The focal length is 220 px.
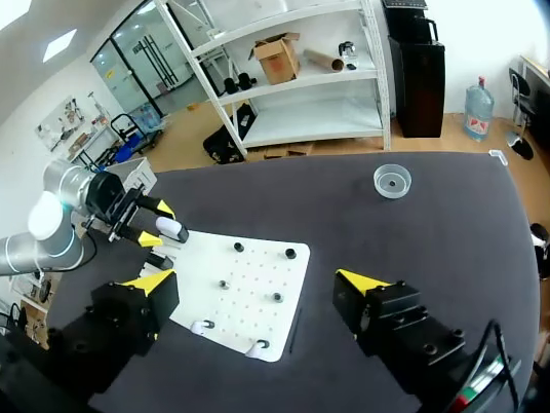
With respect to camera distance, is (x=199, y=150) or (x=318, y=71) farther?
(x=199, y=150)

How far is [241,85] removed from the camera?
129.4cm

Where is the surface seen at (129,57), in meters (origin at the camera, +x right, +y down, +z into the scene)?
(-2.553, -2.662, 2.518)

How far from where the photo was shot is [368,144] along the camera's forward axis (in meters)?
1.44

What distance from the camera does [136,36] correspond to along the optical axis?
7.277 feet

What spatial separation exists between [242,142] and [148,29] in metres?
2.96

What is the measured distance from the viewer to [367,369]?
169 mm

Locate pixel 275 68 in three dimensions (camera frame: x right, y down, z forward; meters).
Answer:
(0.013, -0.803, 1.082)

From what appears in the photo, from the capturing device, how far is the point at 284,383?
185 millimetres

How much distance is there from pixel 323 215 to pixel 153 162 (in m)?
2.85

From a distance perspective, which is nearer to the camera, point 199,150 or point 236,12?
point 236,12

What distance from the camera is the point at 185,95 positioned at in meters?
3.34

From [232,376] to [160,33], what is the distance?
4.02 metres

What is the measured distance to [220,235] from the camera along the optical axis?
34.6 cm

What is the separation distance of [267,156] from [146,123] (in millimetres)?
2409

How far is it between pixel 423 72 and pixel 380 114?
50.3 cm

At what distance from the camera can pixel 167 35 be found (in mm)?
2322

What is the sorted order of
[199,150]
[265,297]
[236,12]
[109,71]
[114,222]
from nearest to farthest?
[265,297]
[114,222]
[236,12]
[199,150]
[109,71]

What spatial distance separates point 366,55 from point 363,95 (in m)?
0.46

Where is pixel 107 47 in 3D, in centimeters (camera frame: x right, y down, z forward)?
(-299.7, -287.0, 220.3)

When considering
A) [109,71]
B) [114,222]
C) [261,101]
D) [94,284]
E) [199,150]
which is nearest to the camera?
[114,222]

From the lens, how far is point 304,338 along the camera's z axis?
0.22 metres

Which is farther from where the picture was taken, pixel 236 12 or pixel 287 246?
pixel 236 12
